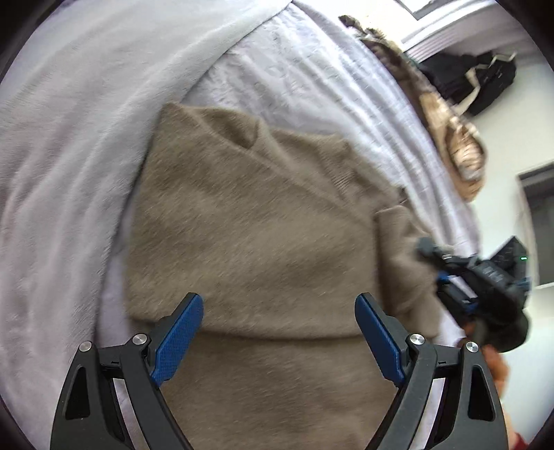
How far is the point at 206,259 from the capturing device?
148mm

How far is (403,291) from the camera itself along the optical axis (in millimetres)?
217

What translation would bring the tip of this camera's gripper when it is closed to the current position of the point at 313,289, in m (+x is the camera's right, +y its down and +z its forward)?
(0.032, 0.014, 0.060)

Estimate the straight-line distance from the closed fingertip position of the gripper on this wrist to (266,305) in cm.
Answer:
4.0

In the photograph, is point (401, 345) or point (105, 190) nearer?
point (401, 345)

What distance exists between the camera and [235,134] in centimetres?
17.8

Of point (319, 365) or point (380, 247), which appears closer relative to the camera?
point (319, 365)

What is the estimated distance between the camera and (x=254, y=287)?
0.535 ft

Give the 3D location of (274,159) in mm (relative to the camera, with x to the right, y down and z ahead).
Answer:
(-3, -75, 202)

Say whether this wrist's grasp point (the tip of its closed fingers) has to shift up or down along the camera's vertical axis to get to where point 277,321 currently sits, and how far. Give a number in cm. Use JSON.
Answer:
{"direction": "down", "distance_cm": 3.5}

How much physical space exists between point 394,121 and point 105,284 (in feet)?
1.647

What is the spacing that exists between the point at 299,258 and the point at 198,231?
0.092m

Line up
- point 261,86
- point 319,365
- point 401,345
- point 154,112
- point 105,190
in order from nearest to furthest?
point 401,345 → point 105,190 → point 154,112 → point 319,365 → point 261,86

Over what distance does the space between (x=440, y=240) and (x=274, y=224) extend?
0.412 m

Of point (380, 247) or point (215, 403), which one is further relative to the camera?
point (380, 247)

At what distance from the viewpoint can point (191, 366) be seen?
0.407 ft

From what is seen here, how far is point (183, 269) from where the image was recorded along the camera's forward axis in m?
0.137

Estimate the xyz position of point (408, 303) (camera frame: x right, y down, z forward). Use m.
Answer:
(0.157, 0.082, 0.214)

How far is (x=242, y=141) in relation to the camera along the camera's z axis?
18.3 cm

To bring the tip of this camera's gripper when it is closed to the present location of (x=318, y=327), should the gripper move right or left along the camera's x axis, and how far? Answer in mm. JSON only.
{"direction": "right", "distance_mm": 37}

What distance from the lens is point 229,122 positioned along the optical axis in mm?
173

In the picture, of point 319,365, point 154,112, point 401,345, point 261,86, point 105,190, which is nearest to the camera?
point 401,345

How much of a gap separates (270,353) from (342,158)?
0.771 feet

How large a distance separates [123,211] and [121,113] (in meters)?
0.088

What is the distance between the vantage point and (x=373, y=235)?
0.256 meters

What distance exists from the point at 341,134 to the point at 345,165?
5.1 centimetres

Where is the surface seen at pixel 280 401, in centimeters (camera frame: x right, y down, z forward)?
(0.2, 14.3, 14.4)
